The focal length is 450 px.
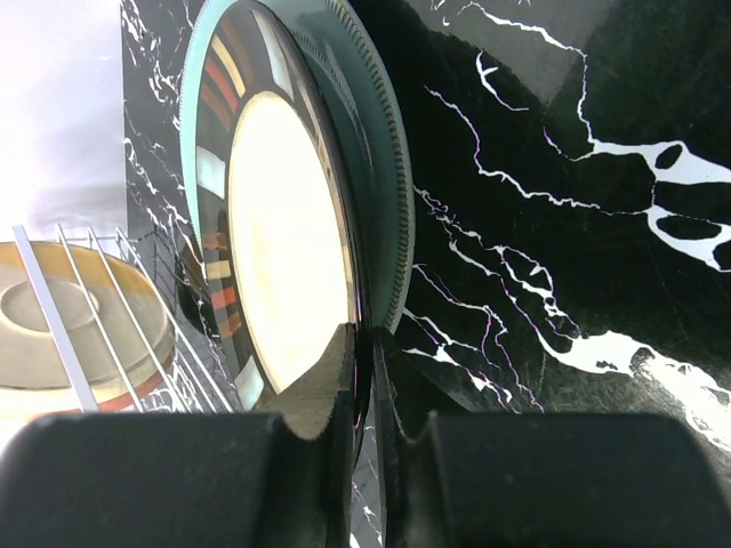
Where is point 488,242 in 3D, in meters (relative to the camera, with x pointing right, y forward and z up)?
(0.045, 0.170, 0.014)

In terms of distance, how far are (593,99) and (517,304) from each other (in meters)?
0.073

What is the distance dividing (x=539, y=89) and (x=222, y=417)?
5.59 inches

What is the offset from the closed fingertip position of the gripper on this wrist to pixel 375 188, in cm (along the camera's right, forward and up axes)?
(0.4, 1.8, 5.3)

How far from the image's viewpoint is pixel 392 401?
8.7 centimetres

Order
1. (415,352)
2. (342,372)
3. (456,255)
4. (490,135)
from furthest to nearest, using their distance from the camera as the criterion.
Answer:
1. (415,352)
2. (456,255)
3. (490,135)
4. (342,372)

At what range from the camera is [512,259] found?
164 mm

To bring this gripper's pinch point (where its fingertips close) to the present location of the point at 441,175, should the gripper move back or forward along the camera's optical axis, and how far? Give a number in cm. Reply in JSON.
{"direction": "forward", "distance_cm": 2.9}

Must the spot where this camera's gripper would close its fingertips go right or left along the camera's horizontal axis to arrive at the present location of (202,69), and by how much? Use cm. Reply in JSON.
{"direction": "left", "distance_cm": 8.9}

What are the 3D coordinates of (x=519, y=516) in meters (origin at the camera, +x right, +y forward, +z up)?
(0.011, 0.032, -0.017)

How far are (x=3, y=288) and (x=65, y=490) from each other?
1.488 feet

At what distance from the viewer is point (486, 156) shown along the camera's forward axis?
162 millimetres

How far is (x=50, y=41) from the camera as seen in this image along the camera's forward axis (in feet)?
1.260

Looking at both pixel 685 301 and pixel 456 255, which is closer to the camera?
pixel 685 301

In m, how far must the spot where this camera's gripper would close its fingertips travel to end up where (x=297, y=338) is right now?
0.107

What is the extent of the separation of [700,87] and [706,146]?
1.5cm

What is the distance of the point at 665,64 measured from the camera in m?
0.116

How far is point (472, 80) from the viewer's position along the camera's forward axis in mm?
158

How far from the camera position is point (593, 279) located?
0.143m

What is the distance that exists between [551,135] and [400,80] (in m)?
0.070

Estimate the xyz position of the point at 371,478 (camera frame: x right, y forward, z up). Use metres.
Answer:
(0.001, 0.271, -0.122)

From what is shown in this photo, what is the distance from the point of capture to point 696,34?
110 mm

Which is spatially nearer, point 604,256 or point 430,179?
point 604,256

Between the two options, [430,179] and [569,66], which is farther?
[430,179]

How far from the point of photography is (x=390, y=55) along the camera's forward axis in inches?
7.20

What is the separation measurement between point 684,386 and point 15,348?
1.381 feet

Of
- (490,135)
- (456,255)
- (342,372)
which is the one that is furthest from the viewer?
(456,255)
